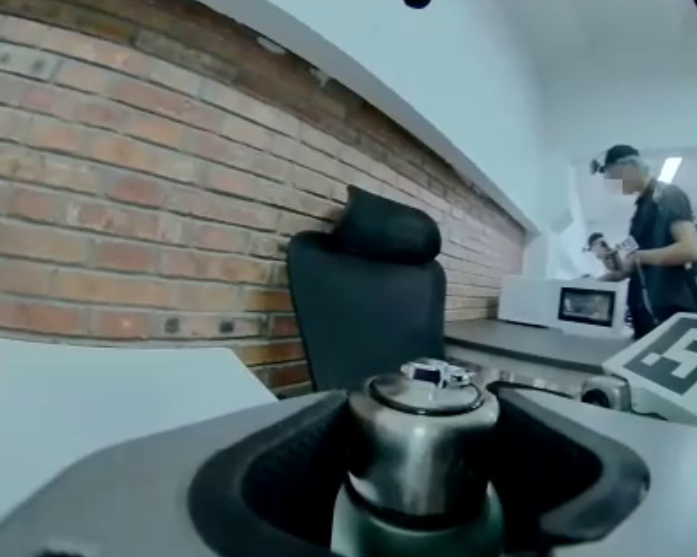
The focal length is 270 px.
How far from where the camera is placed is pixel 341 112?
710 millimetres

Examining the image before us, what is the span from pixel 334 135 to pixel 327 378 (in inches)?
24.43

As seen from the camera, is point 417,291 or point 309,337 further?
point 417,291

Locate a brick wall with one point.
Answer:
(70,201)

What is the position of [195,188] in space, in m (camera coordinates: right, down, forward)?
(-0.312, -0.172, 0.515)

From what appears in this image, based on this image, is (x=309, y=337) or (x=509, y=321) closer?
(x=309, y=337)

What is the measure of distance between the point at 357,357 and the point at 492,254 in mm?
1171

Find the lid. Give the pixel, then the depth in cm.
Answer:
(419,437), 6.9 cm

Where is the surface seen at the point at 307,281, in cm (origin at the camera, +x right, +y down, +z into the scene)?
(-8.5, 0.6, 57.1)

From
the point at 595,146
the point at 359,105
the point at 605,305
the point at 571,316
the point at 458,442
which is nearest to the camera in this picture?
the point at 458,442

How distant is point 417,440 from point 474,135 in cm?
118.0

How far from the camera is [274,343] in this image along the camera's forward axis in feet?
2.077

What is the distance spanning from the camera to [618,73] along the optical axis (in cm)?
113.8

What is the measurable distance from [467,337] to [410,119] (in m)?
0.753

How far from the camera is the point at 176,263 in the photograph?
503mm

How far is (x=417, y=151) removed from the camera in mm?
925

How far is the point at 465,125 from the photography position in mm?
884

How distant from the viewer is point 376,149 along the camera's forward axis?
802 millimetres

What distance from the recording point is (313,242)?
0.597 m
